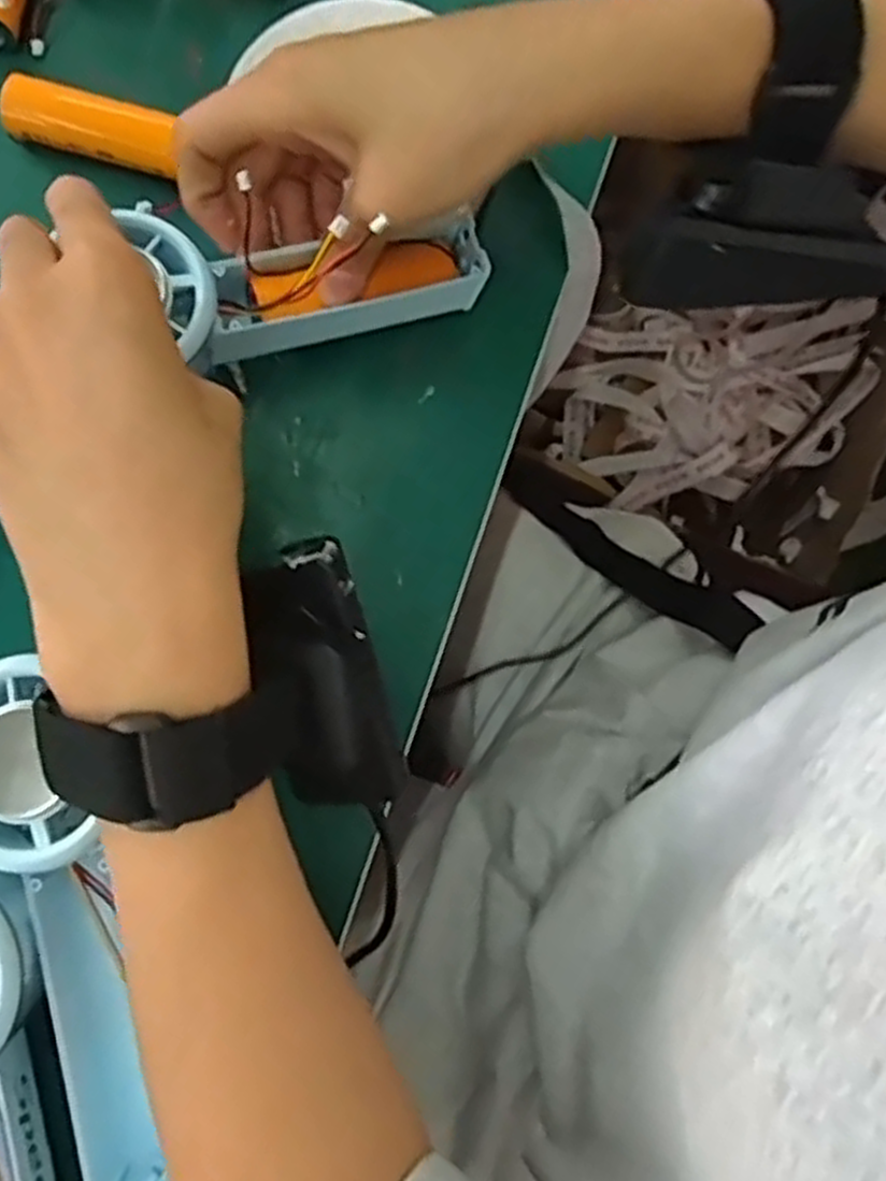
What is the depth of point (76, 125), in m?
0.313
